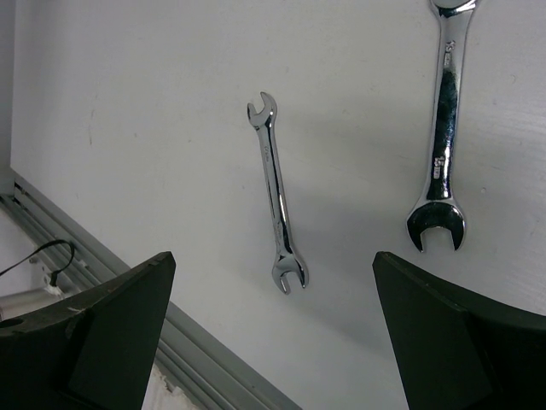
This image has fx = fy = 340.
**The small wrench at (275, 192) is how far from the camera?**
Approximately 25.5 cm

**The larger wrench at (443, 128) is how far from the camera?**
Approximately 18.5 cm

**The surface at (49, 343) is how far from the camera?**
Approximately 6.9 cm

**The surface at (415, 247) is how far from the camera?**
Approximately 20.0 cm

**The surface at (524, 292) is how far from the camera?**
Approximately 17.1 cm

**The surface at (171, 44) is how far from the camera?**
Approximately 31.3 cm

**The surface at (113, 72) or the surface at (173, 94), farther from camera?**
The surface at (113, 72)

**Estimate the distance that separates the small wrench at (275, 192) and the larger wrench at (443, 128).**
Approximately 12.1 cm

